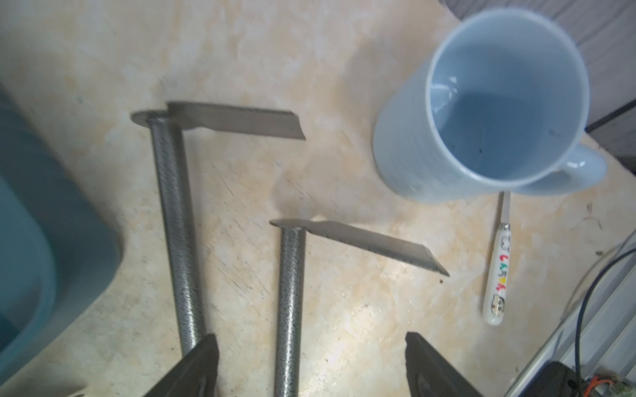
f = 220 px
Tell me the distance from the viewpoint to the small white-handled utensil at pixel x=497, y=275. Measure in cm.
Answer:
roughly 19.8 cm
Which sits further from the lens, the light blue mug at pixel x=499, y=120 or pixel x=98, y=180?
Answer:
pixel x=98, y=180
Estimate depth: pixel x=441, y=206. Measure in cm.
Answer:
roughly 20.7 cm
the depth at pixel x=338, y=259? Measure in cm.
Answer:
roughly 20.9 cm
how far away is pixel x=443, y=112 from the camera in this shot
Measure in cm.
Answer:
roughly 19.9 cm
How far do you reckon the small white-handled utensil at pixel x=497, y=275 is from the light blue mug at pixel x=499, y=120? Measure in cm.
Answer:
roughly 12.3 cm
